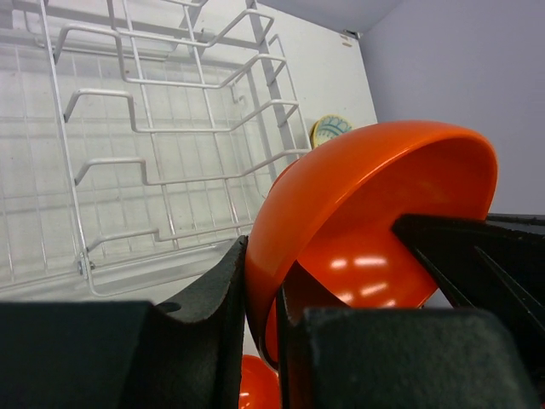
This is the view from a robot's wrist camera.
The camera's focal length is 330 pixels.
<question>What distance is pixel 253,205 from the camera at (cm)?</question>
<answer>51.7 cm</answer>
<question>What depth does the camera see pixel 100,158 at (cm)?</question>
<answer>40.2 cm</answer>
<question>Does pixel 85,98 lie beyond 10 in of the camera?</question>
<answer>Yes</answer>
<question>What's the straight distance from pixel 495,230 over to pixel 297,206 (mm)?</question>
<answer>96 mm</answer>
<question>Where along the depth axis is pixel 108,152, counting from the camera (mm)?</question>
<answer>418 mm</answer>
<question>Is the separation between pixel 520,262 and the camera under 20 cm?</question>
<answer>Yes</answer>
